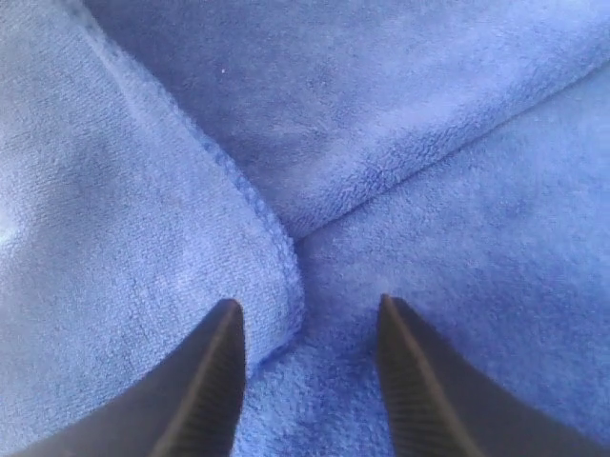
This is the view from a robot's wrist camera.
**Question:** Is the pointing axis of your fingers within 1.9 centimetres of the blue towel seen at column 403, row 181? (Y/N)
**Answer:** N

**Question:** how far do I still have to push forward to be even with the blue towel seen at column 403, row 181
I need it in centimeters. Roughly is fine. Write numbers in words.
**Answer:** Three centimetres

